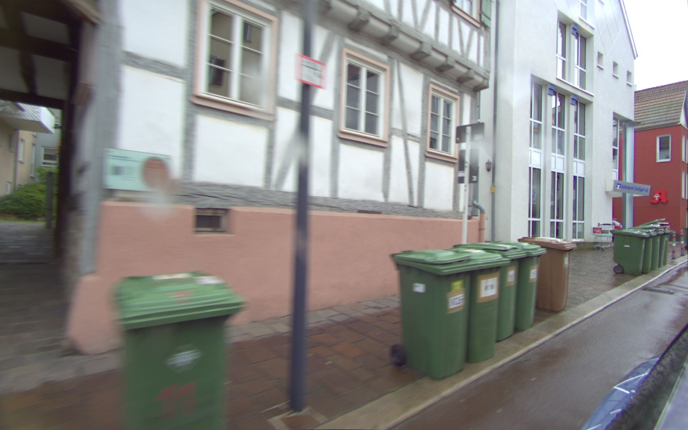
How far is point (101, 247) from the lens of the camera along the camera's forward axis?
3.60 meters

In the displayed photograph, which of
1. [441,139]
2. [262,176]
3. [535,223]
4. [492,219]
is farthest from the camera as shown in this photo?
[535,223]

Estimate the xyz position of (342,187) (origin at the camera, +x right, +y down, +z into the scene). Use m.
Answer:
(0.05, -0.36, 5.62)

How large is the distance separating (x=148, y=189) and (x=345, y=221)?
274 centimetres

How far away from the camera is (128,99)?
379cm

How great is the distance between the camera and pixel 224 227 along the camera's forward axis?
456 centimetres

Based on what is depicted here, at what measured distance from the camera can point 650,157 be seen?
2771 centimetres

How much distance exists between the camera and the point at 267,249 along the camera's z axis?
15.3ft

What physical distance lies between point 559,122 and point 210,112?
14414mm

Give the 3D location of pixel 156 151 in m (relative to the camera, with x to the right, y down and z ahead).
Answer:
(-2.02, -0.64, 3.94)

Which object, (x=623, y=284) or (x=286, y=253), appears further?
(x=623, y=284)

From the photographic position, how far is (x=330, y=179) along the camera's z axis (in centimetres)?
548

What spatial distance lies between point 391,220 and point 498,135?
840 centimetres

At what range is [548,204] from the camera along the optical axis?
44.0ft

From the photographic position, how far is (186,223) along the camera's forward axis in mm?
4040

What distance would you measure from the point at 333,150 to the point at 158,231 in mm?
2696

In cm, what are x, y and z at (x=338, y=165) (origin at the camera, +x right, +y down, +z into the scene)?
(-2, -68, 553)

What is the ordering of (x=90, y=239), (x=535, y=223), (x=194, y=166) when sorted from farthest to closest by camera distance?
(x=535, y=223), (x=194, y=166), (x=90, y=239)

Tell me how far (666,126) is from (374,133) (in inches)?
1276

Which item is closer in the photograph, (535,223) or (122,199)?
(122,199)

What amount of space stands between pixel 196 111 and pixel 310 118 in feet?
7.08

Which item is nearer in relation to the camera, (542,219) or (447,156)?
(447,156)

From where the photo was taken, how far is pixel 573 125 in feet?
47.2
